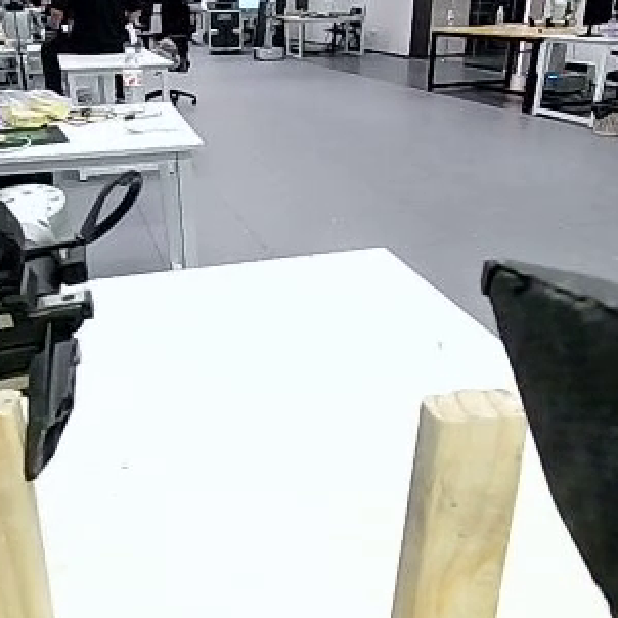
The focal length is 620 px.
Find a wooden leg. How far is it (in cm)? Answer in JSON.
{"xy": [471, 430], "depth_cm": 20.9}
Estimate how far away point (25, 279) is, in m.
0.322
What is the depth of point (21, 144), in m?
1.502
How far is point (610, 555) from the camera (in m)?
0.070
